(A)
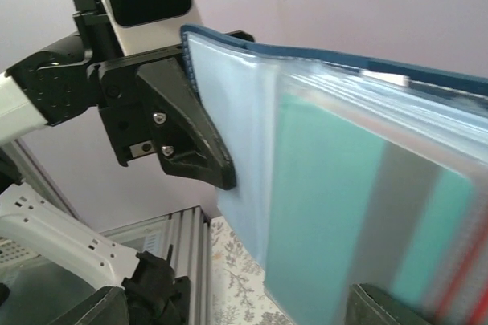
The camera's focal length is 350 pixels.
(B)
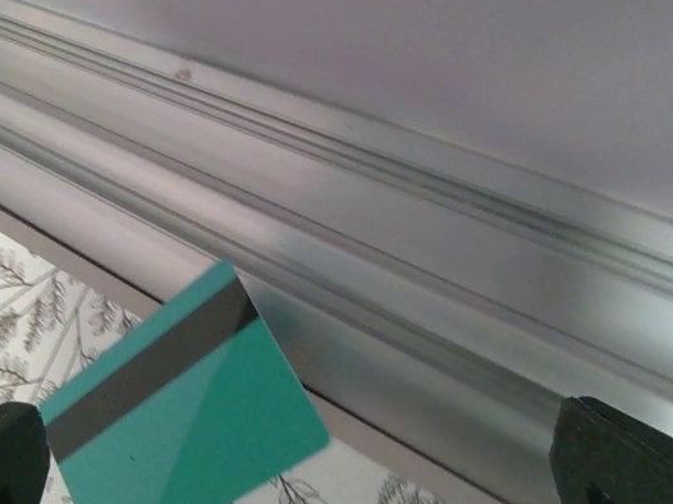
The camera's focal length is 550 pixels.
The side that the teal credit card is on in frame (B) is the left.
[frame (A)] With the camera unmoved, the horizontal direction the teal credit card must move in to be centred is left.
